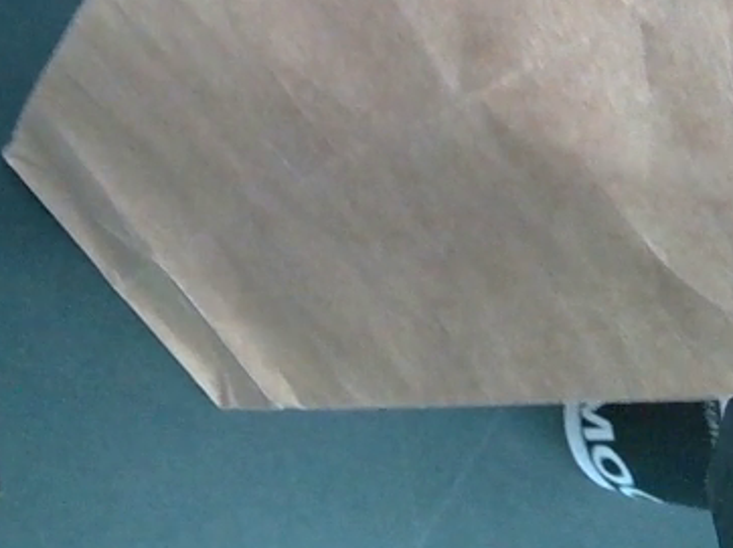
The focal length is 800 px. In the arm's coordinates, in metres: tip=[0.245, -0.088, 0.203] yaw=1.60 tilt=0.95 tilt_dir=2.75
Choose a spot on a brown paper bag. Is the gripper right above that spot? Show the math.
Brown paper bag: at (529, 45)
Going straight down, the gripper lands at: (57, 476)
Gap right in the picture ≈ 0.021 m
Gap up in the picture ≈ 0.053 m
Picture right, in the arm's axes = (cos(yaw), sin(yaw)) = (cos(1.60), sin(1.60)) = (-0.029, 1.000)
Picture up, in the arm's axes = (-sin(yaw), cos(yaw)) = (-1.000, -0.029)
Move = gap right * picture right + gap up * picture up = 0.021 * (-0.029, 1.000) + 0.053 * (-1.000, -0.029) = (-0.054, 0.019) m
New position = tip + move = (0.245, -0.088) + (-0.054, 0.019) = (0.191, -0.069) m
Length of the move = sqrt((-0.054)^2 + 0.019^2) = 0.057 m
Lined up (within 0.02 m)? 0.057 >= 0.02, so no
